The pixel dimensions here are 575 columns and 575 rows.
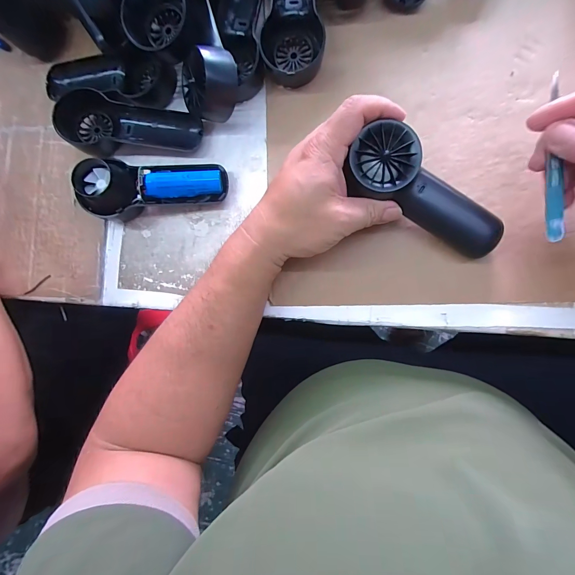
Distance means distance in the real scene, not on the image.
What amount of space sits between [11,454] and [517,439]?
1.526 feet

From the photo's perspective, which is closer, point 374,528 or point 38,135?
point 374,528

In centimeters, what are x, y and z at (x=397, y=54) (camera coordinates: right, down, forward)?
(10.9, -23.0, 30.6)

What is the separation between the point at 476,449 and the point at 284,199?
0.764ft

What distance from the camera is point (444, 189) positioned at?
0.258 meters

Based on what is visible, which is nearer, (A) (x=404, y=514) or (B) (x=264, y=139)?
(A) (x=404, y=514)

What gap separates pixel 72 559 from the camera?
17.7 centimetres

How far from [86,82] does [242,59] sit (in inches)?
7.23

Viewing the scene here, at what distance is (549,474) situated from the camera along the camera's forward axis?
21.6cm

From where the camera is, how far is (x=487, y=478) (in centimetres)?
20.5

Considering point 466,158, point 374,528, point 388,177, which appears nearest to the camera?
point 374,528

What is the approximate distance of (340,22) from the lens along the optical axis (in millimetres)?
318

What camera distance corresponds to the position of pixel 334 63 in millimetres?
314

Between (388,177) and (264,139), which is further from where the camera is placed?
(264,139)

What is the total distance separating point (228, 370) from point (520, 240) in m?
0.289

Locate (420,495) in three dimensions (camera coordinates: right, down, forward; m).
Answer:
(0.084, 0.131, 0.195)

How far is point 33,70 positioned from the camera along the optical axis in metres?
0.365

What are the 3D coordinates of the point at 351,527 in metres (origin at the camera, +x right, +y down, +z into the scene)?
(0.037, 0.138, 0.179)

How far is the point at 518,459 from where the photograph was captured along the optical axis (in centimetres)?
22.3

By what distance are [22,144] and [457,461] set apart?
539 mm

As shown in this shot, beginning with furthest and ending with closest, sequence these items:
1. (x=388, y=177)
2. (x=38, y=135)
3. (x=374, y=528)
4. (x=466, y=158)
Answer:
(x=38, y=135), (x=466, y=158), (x=388, y=177), (x=374, y=528)

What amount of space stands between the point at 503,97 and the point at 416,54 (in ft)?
0.300

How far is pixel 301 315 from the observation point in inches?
12.29
